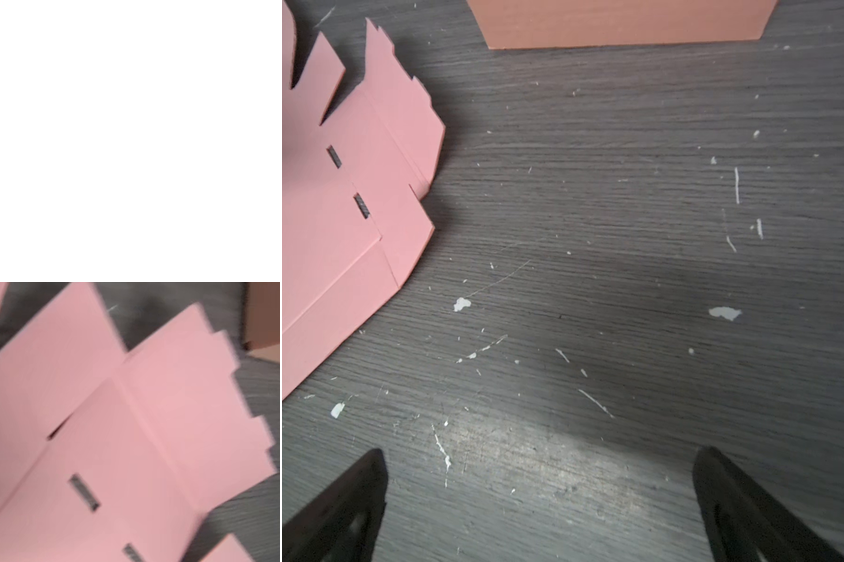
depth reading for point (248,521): 25.8 centimetres.
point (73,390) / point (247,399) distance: 12.6 centimetres.
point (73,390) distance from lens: 16.0 centimetres.
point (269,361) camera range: 27.1 centimetres.
